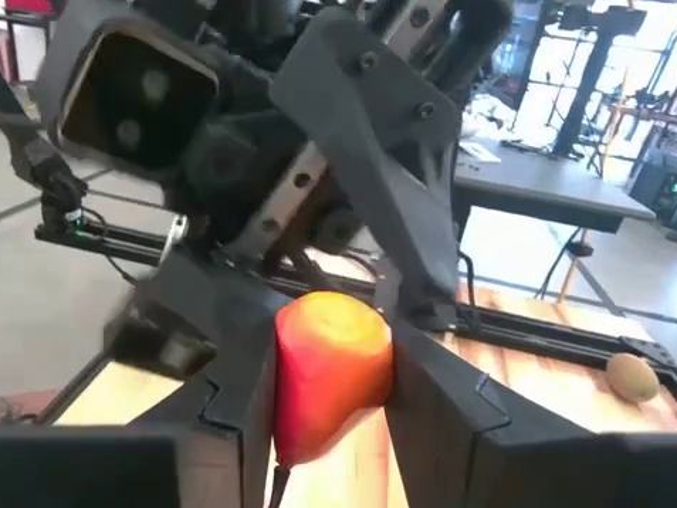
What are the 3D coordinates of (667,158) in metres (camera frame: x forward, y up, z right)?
(4.367, 0.852, 2.914)

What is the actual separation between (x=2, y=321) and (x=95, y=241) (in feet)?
4.841

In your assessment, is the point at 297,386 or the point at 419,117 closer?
the point at 297,386

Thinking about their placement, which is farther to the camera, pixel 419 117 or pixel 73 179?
pixel 73 179

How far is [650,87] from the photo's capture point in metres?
4.466

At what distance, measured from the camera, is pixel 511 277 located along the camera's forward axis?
286.3 cm

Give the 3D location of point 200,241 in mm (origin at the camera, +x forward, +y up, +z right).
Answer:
(165, 4, -51)

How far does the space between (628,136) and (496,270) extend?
2.798 meters

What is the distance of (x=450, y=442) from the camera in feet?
0.225

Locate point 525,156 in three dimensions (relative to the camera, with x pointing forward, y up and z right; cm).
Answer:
(129.5, 26.3, 50.2)

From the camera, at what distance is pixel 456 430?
0.218 ft

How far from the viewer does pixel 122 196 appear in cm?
324.9

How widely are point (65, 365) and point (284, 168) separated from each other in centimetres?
186.3

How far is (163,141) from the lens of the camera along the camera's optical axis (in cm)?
14.9

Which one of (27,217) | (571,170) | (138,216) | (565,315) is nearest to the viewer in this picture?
(565,315)

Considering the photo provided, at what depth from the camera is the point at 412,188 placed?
0.378ft

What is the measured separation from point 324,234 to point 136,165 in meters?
0.075

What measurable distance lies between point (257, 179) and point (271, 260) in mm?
34

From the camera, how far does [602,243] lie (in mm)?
3977

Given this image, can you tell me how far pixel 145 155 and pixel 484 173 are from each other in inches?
39.08

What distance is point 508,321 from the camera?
2.442 ft

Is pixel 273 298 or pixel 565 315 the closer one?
pixel 273 298

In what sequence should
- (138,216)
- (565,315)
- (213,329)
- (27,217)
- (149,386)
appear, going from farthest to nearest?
(138,216) → (27,217) → (565,315) → (149,386) → (213,329)
